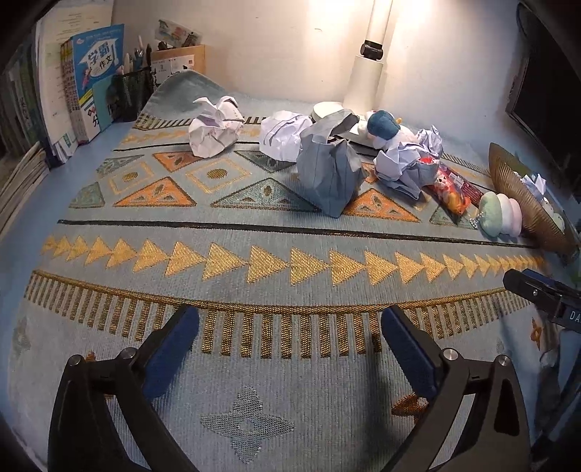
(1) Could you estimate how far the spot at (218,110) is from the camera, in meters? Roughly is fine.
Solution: 0.18 m
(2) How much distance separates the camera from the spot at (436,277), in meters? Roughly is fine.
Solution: 0.14 m
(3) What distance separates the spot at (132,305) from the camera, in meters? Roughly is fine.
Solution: 0.11 m
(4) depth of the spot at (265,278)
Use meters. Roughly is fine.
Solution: 0.13 m
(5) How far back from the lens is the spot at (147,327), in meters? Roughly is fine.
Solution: 0.10 m
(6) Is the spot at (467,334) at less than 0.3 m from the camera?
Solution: yes
